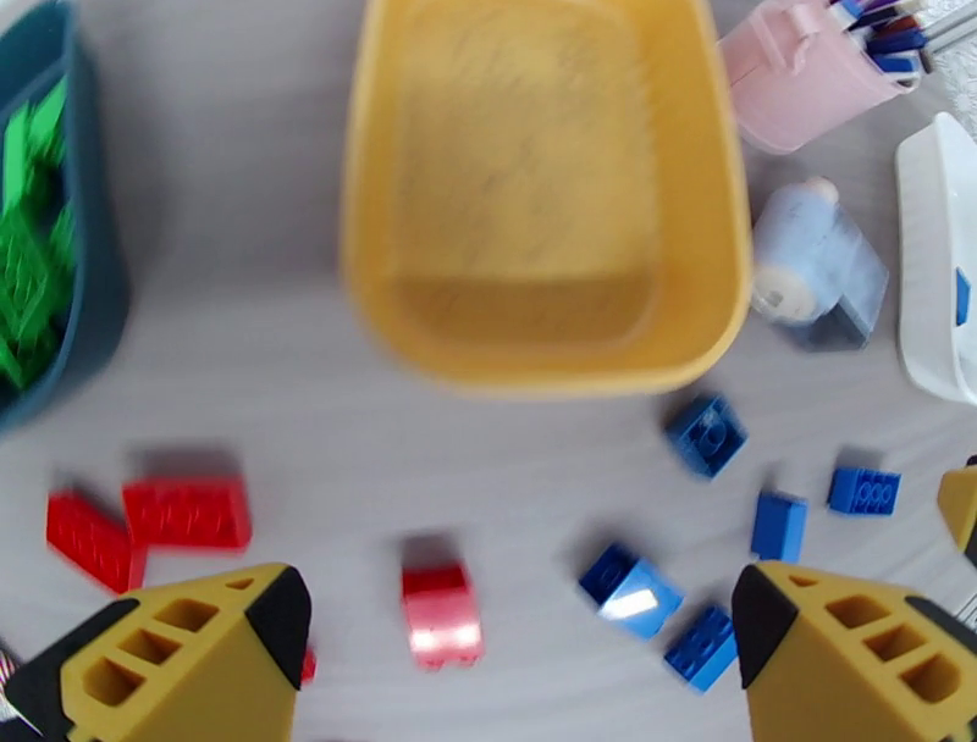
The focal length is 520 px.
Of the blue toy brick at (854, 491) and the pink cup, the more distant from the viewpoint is the blue toy brick.
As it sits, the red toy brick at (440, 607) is 31 mm tall.
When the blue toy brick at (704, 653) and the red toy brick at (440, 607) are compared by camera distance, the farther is the blue toy brick.
